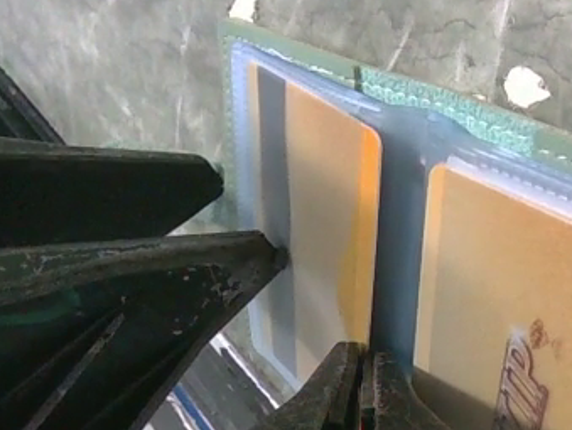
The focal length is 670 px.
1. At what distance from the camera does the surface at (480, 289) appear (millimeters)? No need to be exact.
It's 110 mm away.
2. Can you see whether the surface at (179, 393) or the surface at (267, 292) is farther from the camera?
It would be the surface at (179, 393).
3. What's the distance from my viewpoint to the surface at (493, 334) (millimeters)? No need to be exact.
Around 109 mm.
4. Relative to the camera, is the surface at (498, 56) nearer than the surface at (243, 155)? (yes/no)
yes
